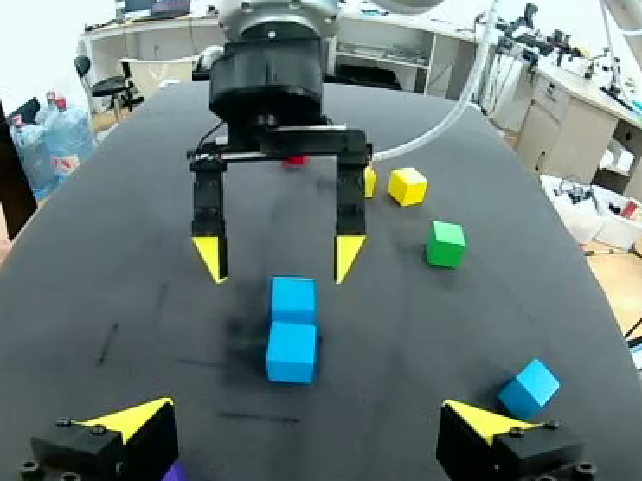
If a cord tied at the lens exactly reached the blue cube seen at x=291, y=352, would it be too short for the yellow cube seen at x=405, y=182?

yes

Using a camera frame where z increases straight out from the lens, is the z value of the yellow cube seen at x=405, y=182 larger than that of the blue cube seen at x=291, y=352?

yes

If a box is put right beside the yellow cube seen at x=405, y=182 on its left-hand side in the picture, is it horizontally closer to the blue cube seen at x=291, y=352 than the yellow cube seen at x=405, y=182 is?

yes

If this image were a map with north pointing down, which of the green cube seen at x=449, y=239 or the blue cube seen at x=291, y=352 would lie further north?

the blue cube

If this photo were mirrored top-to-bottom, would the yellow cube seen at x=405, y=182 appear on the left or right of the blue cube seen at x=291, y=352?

right

